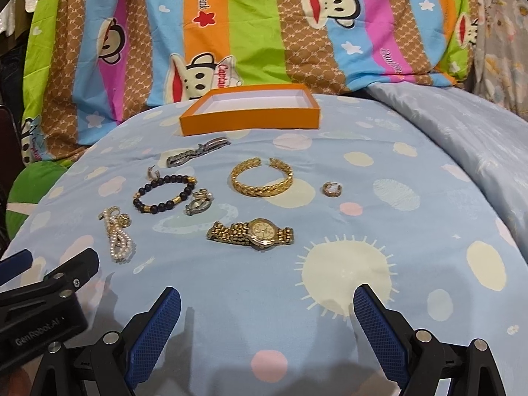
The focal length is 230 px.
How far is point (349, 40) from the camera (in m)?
0.48
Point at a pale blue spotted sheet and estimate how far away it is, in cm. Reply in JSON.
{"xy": [267, 369], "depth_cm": 10.5}
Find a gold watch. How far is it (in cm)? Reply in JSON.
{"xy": [259, 233], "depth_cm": 16.1}
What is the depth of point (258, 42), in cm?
47.7
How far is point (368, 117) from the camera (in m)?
0.35
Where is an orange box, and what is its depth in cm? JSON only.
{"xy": [290, 110], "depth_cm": 28.9}
